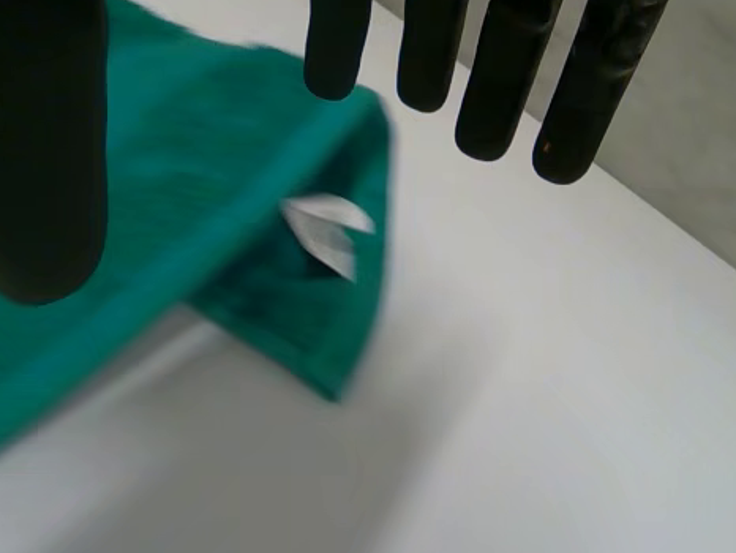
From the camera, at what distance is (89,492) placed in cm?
16.0

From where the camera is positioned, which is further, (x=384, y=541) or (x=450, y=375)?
(x=450, y=375)

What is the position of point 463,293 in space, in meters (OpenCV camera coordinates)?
(0.048, 0.008, 0.318)

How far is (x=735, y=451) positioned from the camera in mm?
342

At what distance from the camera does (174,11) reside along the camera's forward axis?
38.7 centimetres

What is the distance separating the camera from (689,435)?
329 mm

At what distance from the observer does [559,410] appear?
0.287m

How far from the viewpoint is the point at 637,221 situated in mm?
554

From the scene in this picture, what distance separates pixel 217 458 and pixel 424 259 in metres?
0.167

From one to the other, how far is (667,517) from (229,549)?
0.639ft

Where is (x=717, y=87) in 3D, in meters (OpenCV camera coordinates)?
(0.312, -0.169, 0.560)

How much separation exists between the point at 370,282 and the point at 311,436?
0.249ft

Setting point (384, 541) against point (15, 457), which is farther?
point (384, 541)

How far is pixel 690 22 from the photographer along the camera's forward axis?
55.2 cm

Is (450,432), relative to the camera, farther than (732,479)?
No

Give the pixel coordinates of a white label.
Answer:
(329,233)

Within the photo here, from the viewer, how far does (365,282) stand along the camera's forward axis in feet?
0.853

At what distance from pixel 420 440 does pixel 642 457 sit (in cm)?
12.4
